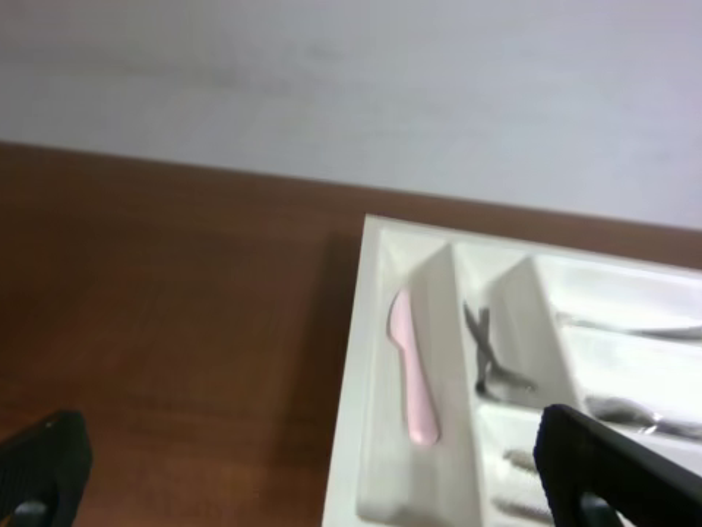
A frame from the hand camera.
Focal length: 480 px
how far left-right is the metal utensil near (617,410) relative to the hand
[centimeters]

25.3 cm right, roughly.

Along the approach direction, how far is the metal utensil near (617,410) past the fingertips (centimeters)?

23.2 cm ahead.

The pale pink plastic knife near (420,412) within 60 cm of the fingers' ends?

yes

